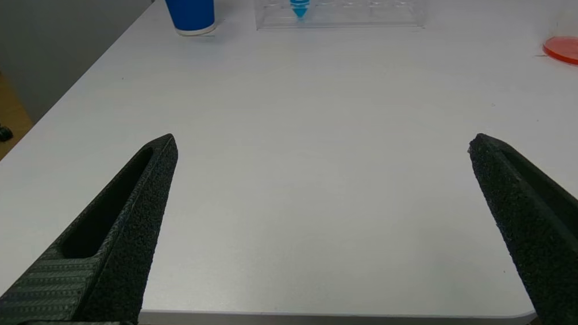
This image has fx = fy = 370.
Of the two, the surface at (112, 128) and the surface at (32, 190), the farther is the surface at (112, 128).
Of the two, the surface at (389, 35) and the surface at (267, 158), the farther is the surface at (389, 35).
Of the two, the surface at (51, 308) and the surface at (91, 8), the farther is the surface at (91, 8).
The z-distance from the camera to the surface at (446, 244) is 0.248 meters.
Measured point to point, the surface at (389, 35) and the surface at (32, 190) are 0.452 meters apart.
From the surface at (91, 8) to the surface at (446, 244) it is 0.798 meters.
